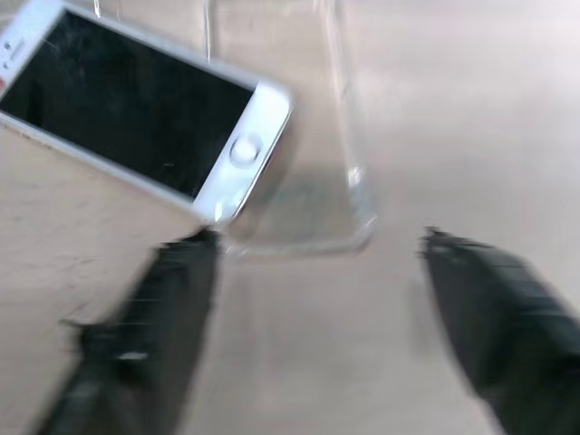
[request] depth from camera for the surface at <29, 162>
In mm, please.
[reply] 144 mm
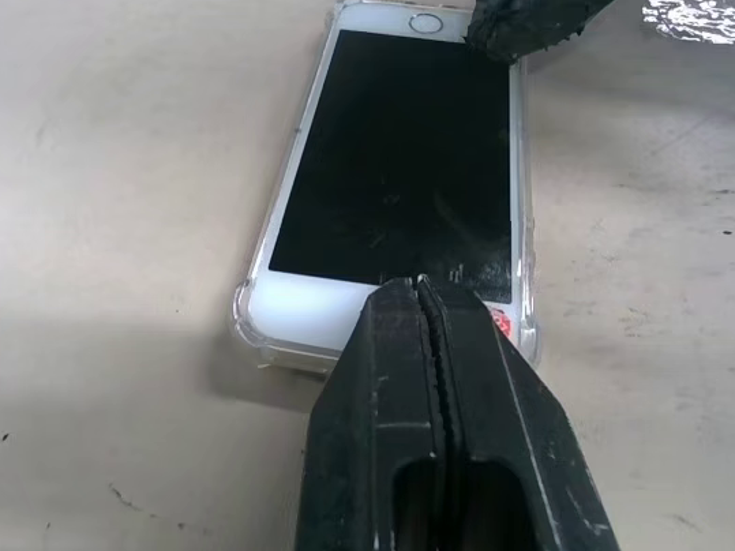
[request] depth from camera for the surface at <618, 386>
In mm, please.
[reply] 106 mm
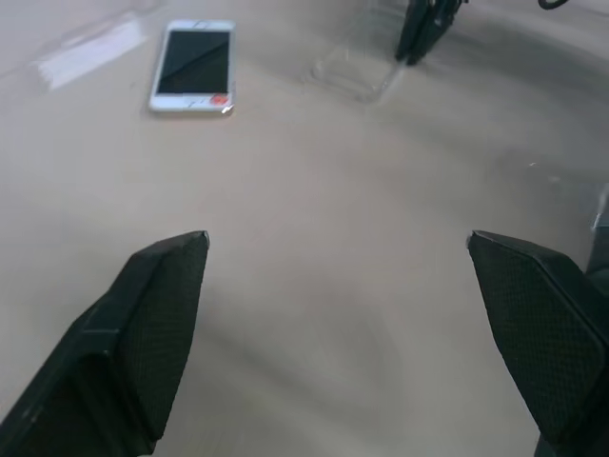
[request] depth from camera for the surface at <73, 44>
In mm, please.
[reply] 279 mm
